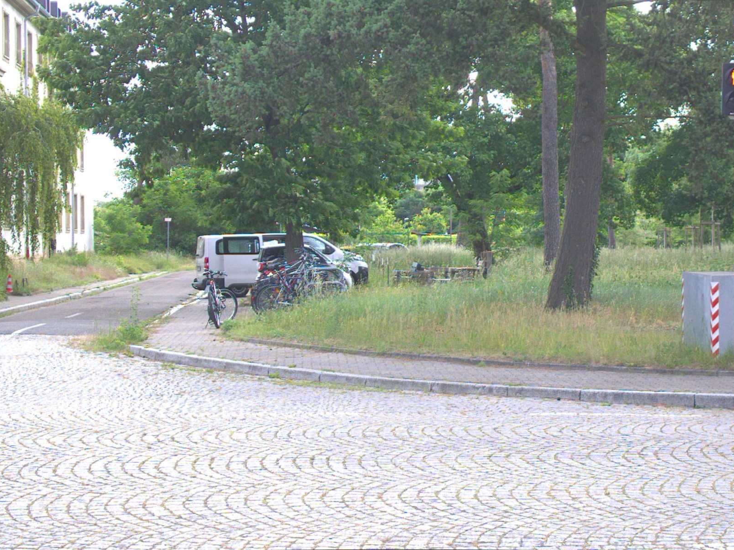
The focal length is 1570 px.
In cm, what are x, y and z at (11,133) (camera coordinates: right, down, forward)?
(-1055, -418, 4686)

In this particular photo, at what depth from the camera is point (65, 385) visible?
17154 millimetres

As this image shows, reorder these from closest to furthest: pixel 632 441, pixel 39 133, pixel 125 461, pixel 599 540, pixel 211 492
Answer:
pixel 599 540 → pixel 211 492 → pixel 125 461 → pixel 632 441 → pixel 39 133

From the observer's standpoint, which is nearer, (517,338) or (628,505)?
(628,505)

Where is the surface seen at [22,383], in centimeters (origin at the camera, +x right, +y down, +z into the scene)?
(-379, 118, 1737)

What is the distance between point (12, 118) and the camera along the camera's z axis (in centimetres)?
4705

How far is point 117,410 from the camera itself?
14.6 metres

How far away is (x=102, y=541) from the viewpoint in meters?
8.10

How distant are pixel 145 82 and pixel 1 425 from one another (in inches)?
988

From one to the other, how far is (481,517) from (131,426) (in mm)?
5002

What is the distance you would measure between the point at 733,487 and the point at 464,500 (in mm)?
1750

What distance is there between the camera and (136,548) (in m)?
7.90

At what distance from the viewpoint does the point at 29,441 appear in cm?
1211

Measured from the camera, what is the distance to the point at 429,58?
20.6 meters

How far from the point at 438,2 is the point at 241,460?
11.5 meters

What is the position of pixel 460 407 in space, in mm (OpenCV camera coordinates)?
(869, 1219, 14568)

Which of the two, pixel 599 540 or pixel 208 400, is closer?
pixel 599 540

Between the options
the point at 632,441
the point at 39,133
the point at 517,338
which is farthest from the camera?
the point at 39,133

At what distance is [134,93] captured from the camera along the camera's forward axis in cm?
3661

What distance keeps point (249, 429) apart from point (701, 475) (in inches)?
157

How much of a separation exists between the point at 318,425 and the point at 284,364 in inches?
248

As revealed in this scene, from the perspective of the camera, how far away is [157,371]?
64.0 feet

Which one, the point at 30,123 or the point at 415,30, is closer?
the point at 415,30
